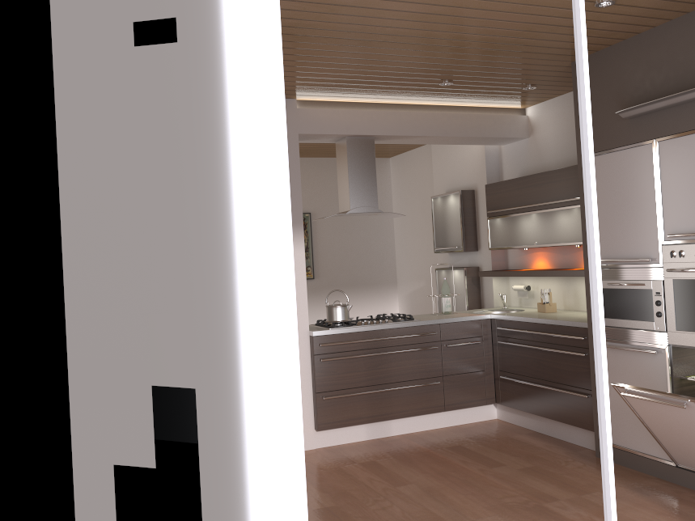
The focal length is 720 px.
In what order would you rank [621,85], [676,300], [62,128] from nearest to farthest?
1. [62,128]
2. [676,300]
3. [621,85]

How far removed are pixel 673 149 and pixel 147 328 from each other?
3.41m

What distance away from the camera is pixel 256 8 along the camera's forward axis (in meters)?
1.92

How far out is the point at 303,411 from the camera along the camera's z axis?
217 inches

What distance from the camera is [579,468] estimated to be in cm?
462

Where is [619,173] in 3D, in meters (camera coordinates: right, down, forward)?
(1.73, -0.55, 4.50)

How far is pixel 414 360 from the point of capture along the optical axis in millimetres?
5782

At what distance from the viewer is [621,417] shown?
461cm

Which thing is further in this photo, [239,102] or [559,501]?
[559,501]

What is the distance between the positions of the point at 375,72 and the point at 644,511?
3.16 meters

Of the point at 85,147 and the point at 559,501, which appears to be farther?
the point at 559,501

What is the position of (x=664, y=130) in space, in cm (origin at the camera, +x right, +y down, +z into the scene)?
(186, -76, 412)

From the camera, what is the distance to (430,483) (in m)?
4.53

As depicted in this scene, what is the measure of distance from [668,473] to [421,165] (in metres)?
4.81

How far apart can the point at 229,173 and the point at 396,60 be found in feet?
9.84

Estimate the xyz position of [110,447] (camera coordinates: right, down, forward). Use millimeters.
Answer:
(-565, 446, 1741)

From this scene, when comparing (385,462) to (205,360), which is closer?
(205,360)

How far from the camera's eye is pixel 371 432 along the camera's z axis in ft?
18.8

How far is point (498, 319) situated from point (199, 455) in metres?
4.44

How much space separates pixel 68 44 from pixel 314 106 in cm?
399

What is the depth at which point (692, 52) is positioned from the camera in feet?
12.8

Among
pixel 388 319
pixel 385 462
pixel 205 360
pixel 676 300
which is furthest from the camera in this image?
pixel 388 319

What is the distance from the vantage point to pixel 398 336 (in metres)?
5.70
